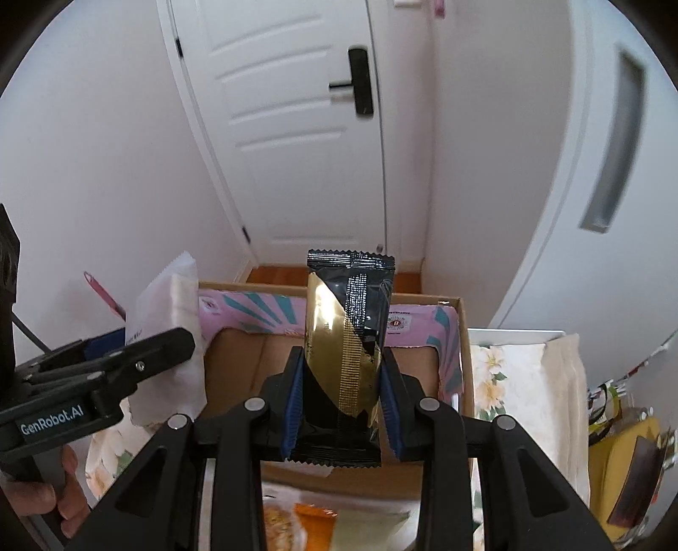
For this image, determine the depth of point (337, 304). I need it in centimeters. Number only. 10.7
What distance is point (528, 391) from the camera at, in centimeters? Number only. 23.4
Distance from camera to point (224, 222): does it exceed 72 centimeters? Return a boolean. true
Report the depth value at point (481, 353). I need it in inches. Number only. 10.8
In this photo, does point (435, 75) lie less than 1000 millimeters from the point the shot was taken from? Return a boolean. true
